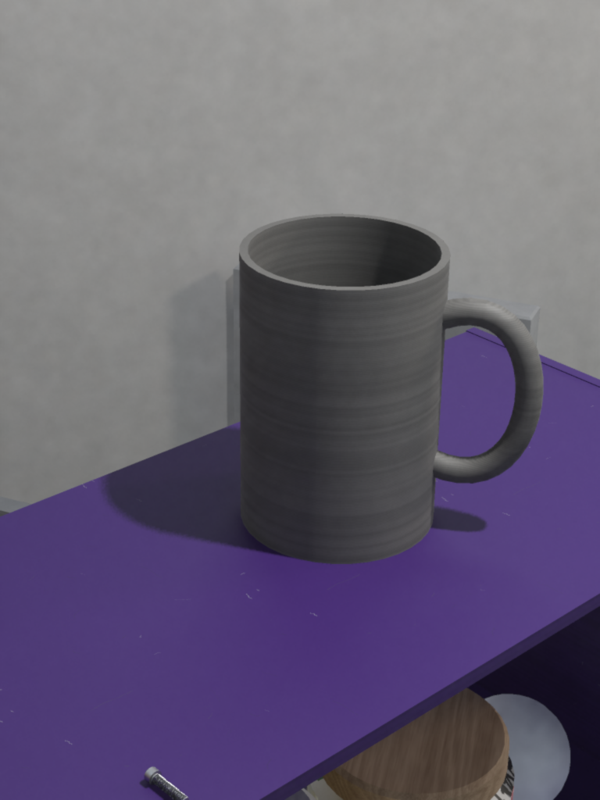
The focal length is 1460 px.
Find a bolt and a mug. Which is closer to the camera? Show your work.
Bolt: at (163, 783), depth ≈ 42.0 cm
Mug: at (357, 385), depth ≈ 49.7 cm
Depths: 42.0 < 49.7
Closer to the camera: bolt
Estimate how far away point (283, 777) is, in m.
0.43
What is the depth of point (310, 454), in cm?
51.1
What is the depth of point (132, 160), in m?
2.56
